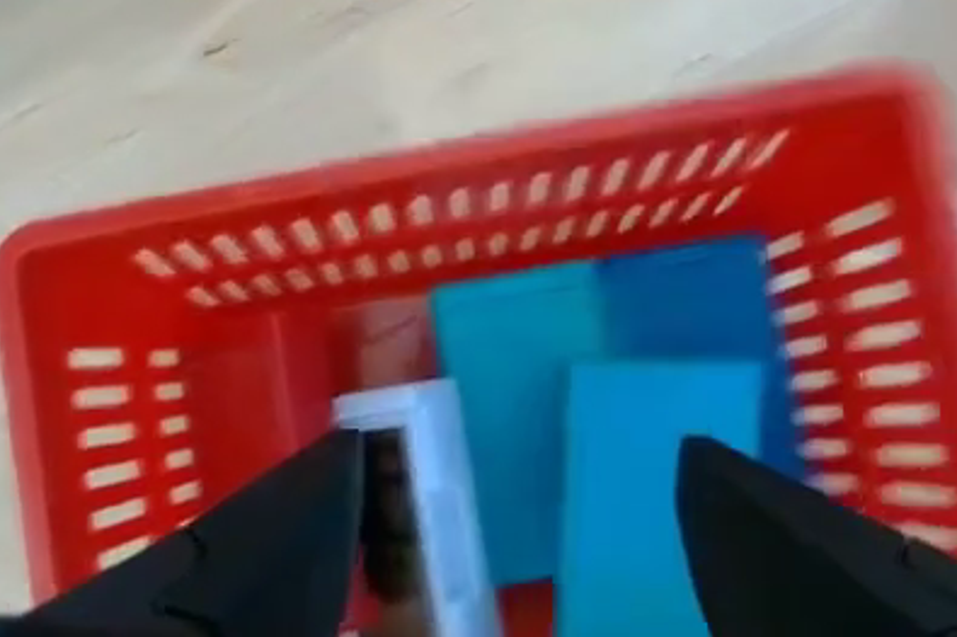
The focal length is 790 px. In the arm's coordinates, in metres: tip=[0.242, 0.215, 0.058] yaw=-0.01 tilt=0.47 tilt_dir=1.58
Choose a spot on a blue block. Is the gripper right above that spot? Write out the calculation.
Blue block: at (633, 635)
Where the gripper would land: (498, 454)
Offset right in the picture: about 0.024 m
Offset up in the picture: about -0.033 m
Picture right, in the arm's axes = (cos(yaw), sin(yaw)) = (cos(-0.01), sin(-0.01)) = (1.000, -0.010)
Picture up, in the arm's axes = (-sin(yaw), cos(yaw)) = (0.010, 1.000)
Move = offset right * picture right + offset up * picture up = 0.024 * (1.000, -0.010) + (-0.033) * (0.010, 1.000) = (0.024, -0.033) m
Goal = tip + move = (0.242, 0.215) + (0.024, -0.033) = (0.266, 0.182) m
Distance to move = sqrt(0.024^2 + (-0.033)^2) = 0.041 m
Lined up (within 0.02 m)? 0.041 >= 0.02, so no
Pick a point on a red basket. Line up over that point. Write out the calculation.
Red basket: at (202, 308)
Where the gripper would land: (498, 454)
Offset right in the picture: about -0.061 m
Offset up in the picture: about 0.030 m
Picture right, in the arm's axes = (cos(yaw), sin(yaw)) = (cos(-0.01), sin(-0.01)) = (1.000, -0.010)
Picture up, in the arm's axes = (-sin(yaw), cos(yaw)) = (0.010, 1.000)
Move = offset right * picture right + offset up * picture up = -0.061 * (1.000, -0.010) + 0.030 * (0.010, 1.000) = (-0.061, 0.031) m
Goal = tip + move = (0.242, 0.215) + (-0.061, 0.031) = (0.181, 0.246) m
Distance to move = sqrt((-0.061)^2 + 0.031^2) = 0.068 m
Already lined up (within 0.02 m)? 0.068 >= 0.02, so no
